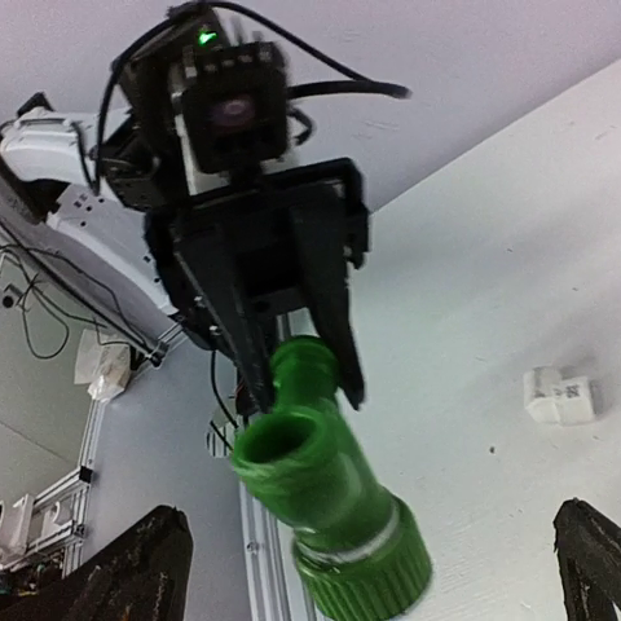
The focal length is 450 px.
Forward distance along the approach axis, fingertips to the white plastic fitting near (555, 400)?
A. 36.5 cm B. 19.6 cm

B.

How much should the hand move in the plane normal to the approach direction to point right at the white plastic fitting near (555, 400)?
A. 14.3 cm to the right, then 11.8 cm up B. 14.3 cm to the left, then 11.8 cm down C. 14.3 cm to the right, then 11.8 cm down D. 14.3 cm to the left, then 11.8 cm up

C.

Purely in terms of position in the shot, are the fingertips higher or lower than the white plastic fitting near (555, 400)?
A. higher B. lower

B.

